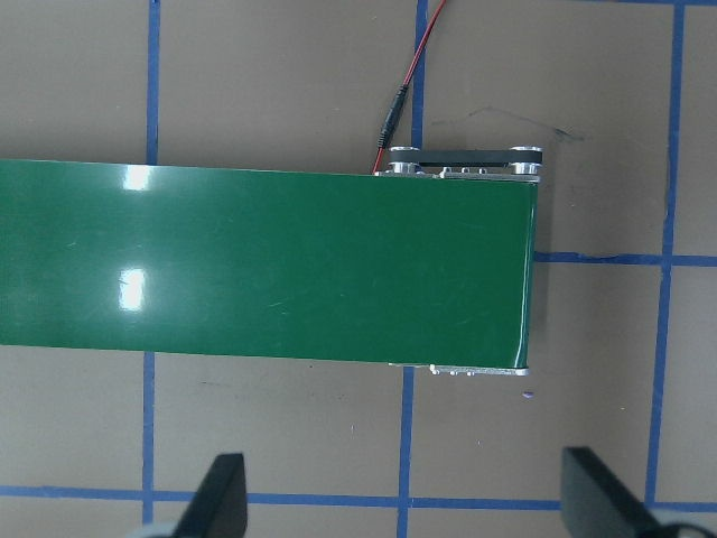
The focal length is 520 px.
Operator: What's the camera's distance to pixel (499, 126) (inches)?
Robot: Close to 18.8 inches.
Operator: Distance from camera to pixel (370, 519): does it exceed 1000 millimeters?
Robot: no
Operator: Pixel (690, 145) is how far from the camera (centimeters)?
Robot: Pixel (690, 145) sits about 47.9 centimeters away.
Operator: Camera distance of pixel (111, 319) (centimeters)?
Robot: I'd estimate 41.5 centimeters.
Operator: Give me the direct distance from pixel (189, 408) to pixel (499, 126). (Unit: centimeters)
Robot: Estimated: 39.1 centimeters.
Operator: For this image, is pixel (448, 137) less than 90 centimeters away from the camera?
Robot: yes
